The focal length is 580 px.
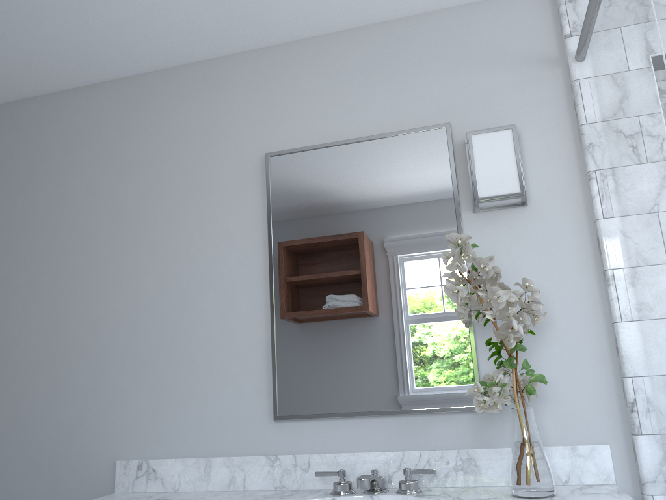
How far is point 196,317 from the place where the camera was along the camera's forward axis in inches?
84.6

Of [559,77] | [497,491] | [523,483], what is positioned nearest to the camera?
[523,483]

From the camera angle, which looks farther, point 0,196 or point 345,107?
point 0,196

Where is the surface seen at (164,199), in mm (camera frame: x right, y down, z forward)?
(-672, -201, 2297)

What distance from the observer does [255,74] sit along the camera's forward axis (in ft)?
7.59

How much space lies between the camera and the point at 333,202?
2077mm

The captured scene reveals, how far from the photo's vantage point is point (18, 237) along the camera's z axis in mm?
2447

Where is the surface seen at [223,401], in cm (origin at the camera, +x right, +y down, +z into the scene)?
(-39, 54, 205)

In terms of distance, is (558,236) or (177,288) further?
(177,288)

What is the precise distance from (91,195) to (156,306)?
0.58m

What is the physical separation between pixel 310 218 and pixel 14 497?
154 centimetres

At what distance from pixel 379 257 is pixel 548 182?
24.2 inches

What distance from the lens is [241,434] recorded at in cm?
201

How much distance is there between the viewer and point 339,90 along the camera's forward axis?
2.20 metres

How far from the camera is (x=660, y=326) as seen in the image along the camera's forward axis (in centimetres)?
329

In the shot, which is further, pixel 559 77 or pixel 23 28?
pixel 23 28

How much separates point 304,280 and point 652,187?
2.69 metres

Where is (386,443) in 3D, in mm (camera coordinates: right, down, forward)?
(174, 628, 1873)

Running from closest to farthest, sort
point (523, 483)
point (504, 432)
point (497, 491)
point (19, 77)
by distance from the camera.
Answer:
point (523, 483)
point (497, 491)
point (504, 432)
point (19, 77)

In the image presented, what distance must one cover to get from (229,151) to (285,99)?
297 mm

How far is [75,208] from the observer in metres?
2.40

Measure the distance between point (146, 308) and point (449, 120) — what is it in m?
1.33

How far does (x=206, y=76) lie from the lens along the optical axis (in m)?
2.37
